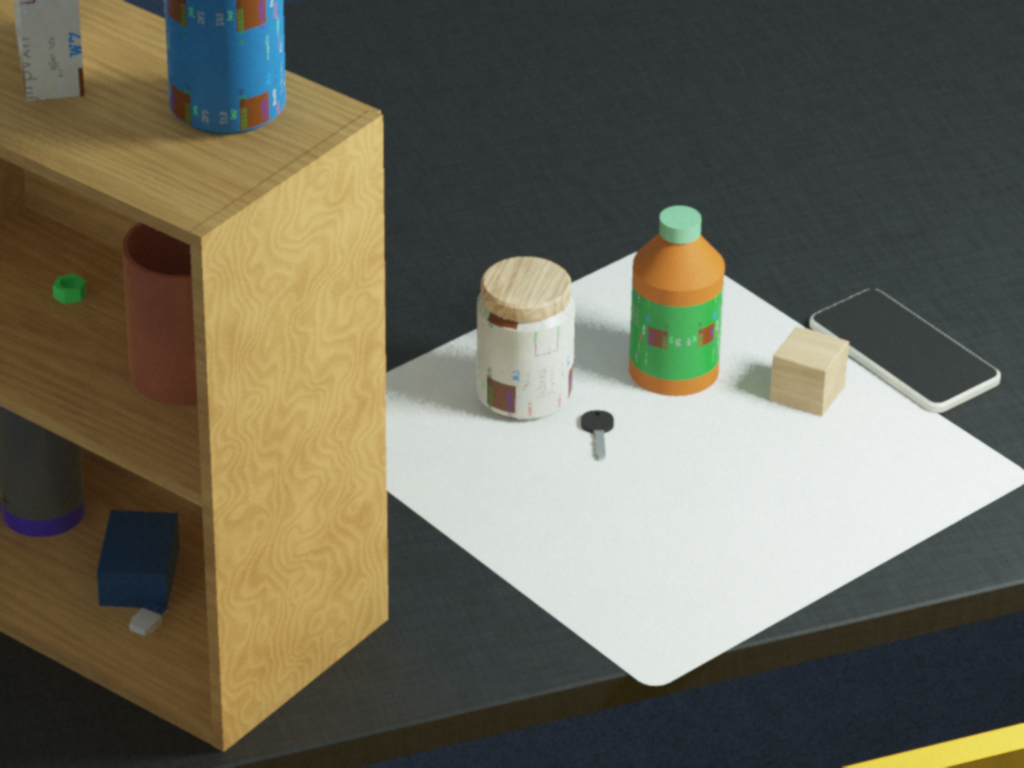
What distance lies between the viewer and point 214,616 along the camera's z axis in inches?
101.66

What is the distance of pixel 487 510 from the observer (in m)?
2.859

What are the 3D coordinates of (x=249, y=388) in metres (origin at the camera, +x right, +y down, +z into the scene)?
(-0.165, 0.003, 2.510)

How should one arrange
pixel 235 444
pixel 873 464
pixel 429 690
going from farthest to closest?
1. pixel 873 464
2. pixel 429 690
3. pixel 235 444

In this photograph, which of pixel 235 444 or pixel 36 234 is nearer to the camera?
pixel 235 444

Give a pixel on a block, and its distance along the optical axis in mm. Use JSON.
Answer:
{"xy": [138, 559], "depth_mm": 2747}

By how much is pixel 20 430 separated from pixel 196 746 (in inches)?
10.56

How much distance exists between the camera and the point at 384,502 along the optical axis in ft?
8.852

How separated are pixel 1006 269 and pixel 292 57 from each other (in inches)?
25.36

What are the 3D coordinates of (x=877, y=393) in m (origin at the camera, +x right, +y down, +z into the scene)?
(0.272, 0.007, 2.977)

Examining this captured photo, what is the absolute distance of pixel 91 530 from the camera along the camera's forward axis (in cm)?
282.2

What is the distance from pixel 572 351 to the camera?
2937 mm

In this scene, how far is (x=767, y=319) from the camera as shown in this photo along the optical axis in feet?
10.015

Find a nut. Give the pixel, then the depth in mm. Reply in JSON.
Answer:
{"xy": [69, 289], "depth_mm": 2692}

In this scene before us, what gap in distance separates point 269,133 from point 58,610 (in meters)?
0.432

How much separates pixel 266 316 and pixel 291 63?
2.882 ft

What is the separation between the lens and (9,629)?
2739 millimetres

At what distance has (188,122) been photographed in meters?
2.494

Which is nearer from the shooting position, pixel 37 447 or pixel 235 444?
pixel 235 444
